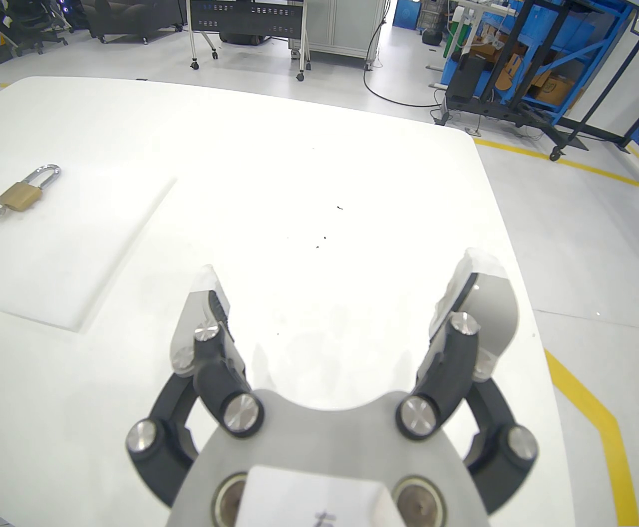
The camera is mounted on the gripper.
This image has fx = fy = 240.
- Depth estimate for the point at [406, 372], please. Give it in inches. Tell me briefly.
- Looks like 7.6 in.
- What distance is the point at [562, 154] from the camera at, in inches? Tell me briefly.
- 68.4 in from the camera.
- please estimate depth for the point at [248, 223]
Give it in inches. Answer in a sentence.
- The depth is 10.5 in.
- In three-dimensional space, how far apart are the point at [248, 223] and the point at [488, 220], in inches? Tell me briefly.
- Approximately 11.7 in.
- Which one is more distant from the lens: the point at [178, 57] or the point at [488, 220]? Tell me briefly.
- Farther: the point at [178, 57]
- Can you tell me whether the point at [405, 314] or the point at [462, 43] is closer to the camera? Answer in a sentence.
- The point at [405, 314] is closer to the camera.
